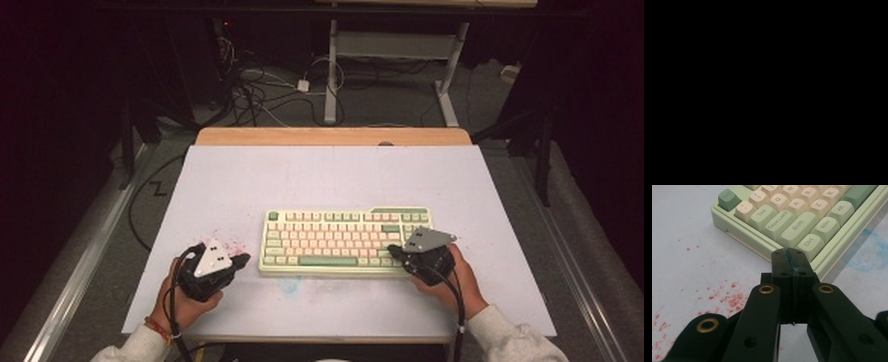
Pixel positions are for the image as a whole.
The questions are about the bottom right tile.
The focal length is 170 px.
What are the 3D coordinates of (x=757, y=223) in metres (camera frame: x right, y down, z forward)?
(-0.011, -0.046, 0.161)

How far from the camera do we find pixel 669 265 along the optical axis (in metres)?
0.200

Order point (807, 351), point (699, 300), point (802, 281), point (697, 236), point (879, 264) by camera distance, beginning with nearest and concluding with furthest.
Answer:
point (802, 281)
point (807, 351)
point (879, 264)
point (699, 300)
point (697, 236)

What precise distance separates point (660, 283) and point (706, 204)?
0.409 feet

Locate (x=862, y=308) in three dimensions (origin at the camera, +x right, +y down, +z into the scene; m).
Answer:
(0.073, 0.028, 0.133)

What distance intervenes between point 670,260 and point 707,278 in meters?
0.061

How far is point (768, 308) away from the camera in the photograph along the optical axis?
0.217 feet

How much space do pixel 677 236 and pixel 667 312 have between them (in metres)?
0.102

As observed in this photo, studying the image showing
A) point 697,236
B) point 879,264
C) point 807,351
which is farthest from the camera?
point 697,236

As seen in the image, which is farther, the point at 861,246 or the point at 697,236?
the point at 697,236

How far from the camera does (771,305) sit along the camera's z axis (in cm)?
6.8

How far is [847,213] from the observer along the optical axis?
5.89 inches

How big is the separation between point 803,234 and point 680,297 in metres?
0.133

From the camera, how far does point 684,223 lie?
23.5cm

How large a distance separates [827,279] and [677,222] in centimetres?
21.1

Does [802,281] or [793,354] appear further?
[793,354]

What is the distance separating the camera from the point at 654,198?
28.1 cm

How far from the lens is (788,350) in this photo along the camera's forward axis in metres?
0.130

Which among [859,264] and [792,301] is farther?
[859,264]

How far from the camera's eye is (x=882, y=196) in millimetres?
160

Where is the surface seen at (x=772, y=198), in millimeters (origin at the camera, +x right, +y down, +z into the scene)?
(3, -74, 171)

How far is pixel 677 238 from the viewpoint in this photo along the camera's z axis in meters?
0.222

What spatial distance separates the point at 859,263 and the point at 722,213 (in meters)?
0.144
